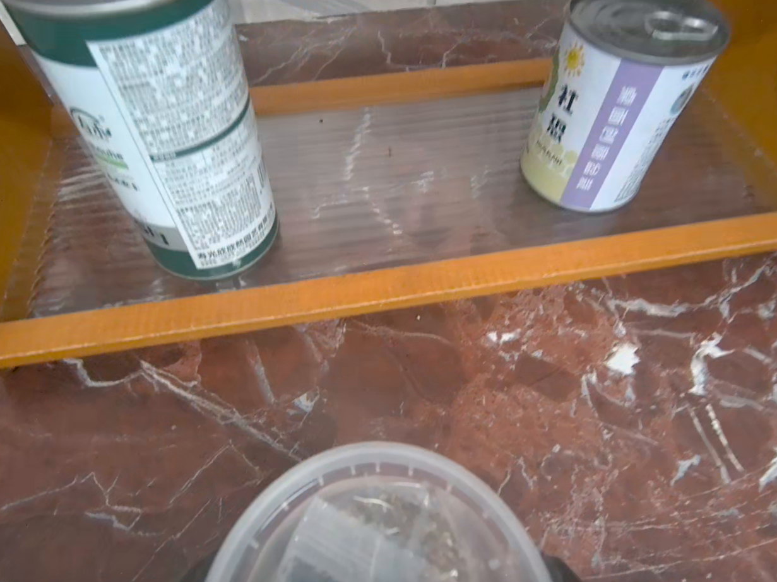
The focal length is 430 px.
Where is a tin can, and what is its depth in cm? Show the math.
Pixel: (646, 38)
Edge pixels: (555, 57), (670, 127)
Apparent size = sqrt((670 - 555)**2 + (127 - 57)**2) = 135 px
Real size ~ 6.5 cm
Depth = focal length * real size / apparent size = 430 * 6.5 / 135 = 20.7 cm
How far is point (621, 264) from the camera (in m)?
0.233
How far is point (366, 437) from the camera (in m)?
0.209
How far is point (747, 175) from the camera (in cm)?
29.4
